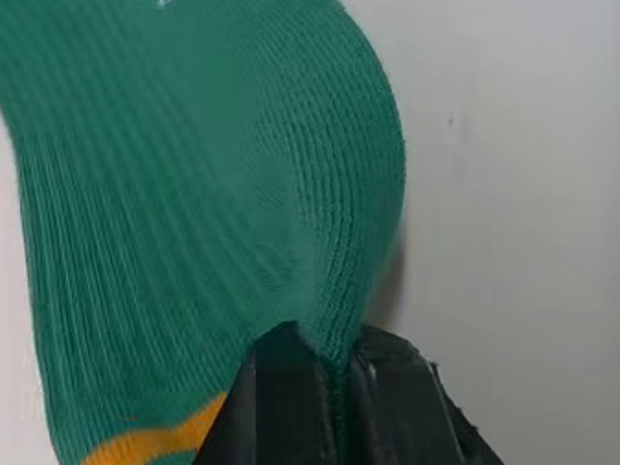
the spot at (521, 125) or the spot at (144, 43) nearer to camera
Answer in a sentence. It looks like the spot at (521, 125) is nearer.
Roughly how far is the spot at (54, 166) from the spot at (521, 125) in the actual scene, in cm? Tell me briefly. Looks like 9.0 cm.
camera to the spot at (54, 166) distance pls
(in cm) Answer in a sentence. It's roughly 14.6 cm from the lens.
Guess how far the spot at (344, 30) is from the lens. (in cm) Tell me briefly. Close to 13.0 cm.
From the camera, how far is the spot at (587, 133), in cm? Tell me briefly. 12.2 cm from the camera.
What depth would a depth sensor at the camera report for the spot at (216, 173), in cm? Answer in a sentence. I'd say 12.5 cm.
